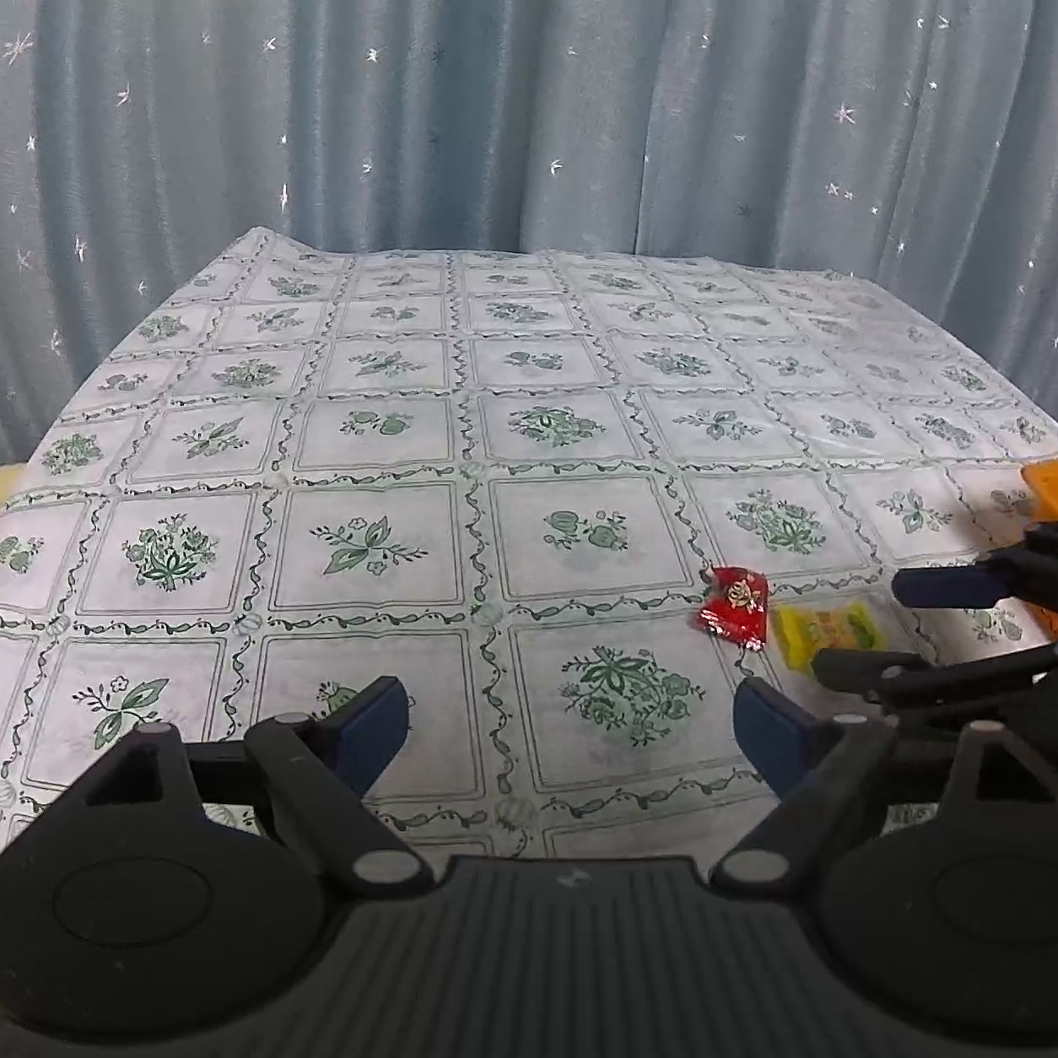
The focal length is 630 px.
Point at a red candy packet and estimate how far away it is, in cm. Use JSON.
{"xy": [736, 607], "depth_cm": 25.9}
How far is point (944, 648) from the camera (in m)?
0.264
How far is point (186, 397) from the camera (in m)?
0.352
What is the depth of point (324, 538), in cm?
27.7
